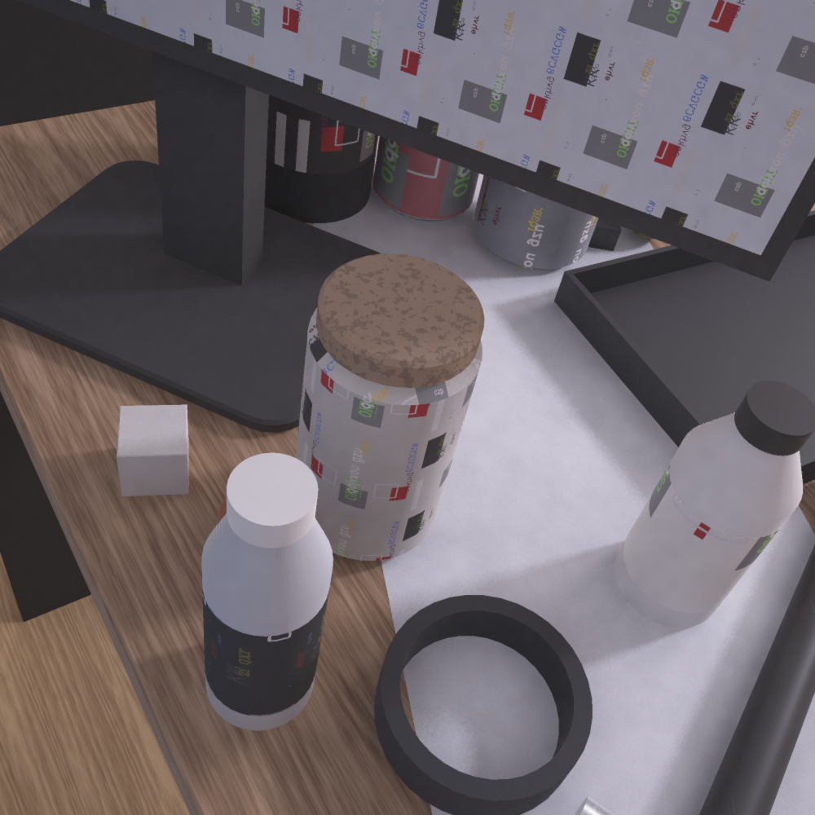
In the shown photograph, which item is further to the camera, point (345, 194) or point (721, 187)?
point (345, 194)

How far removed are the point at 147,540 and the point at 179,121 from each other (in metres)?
0.225

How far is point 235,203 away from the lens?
1.704 ft

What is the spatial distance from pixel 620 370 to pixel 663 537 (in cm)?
16.8

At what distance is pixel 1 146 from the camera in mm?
635

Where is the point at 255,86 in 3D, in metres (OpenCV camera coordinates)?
(-0.075, -0.157, 0.450)

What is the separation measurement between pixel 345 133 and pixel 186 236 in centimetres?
12.2

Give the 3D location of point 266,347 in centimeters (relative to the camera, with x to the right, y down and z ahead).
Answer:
(-8.2, -3.5, 53.0)

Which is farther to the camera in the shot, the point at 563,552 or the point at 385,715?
the point at 563,552

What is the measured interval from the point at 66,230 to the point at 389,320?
300 millimetres

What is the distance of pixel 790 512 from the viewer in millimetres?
393

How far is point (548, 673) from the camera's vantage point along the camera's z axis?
42.3 cm

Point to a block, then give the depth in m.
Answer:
[605,235], 0.650 m

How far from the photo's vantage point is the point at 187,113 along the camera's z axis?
0.491 metres

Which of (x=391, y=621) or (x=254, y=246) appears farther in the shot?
(x=254, y=246)

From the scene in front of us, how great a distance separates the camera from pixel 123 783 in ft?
3.884

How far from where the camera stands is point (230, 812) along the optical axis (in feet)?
1.209

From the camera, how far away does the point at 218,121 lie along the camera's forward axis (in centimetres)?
48.6

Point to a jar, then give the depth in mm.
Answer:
[386,398], 364 mm
